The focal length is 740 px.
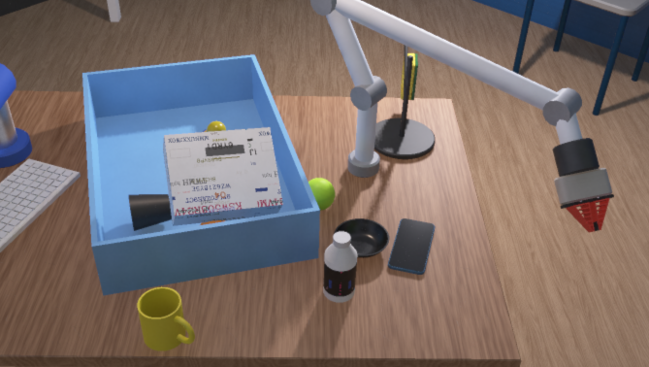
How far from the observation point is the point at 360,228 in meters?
1.472

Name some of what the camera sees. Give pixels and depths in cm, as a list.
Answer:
- cup [148,210]: 142.7 cm
- ball [322,192]: 148.7 cm
- bottle [340,269]: 127.8 cm
- phone [411,247]: 143.8 cm

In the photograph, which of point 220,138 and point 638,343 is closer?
point 220,138

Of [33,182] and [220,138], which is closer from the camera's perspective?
[220,138]

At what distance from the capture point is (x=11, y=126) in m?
1.607

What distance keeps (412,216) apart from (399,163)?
0.181 meters

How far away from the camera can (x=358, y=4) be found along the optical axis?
1.439 meters

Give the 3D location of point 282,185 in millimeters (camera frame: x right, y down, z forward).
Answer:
(-89, 5, 1587)

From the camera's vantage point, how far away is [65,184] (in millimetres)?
1555

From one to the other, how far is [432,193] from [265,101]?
432mm

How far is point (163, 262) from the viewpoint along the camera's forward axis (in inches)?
51.95

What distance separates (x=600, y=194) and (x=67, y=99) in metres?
1.260

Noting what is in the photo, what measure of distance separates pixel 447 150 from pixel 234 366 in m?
0.746

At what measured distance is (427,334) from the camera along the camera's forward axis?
1275 millimetres

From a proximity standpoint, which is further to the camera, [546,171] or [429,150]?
[546,171]

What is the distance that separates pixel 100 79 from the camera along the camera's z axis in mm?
1718

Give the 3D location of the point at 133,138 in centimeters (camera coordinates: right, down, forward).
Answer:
(-43.9, -10.4, 171.2)

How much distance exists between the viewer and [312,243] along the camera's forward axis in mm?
1390
